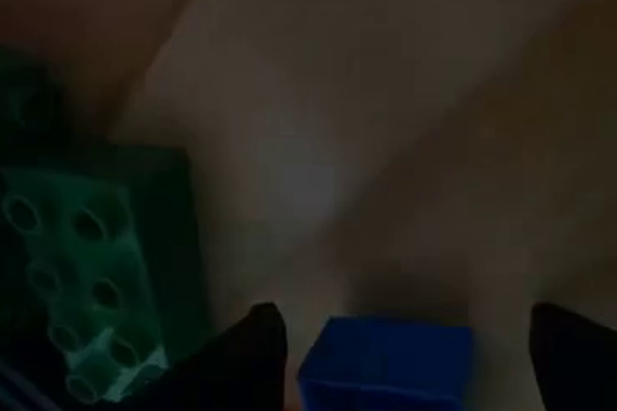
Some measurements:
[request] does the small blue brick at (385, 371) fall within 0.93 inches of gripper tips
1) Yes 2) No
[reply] 1) Yes
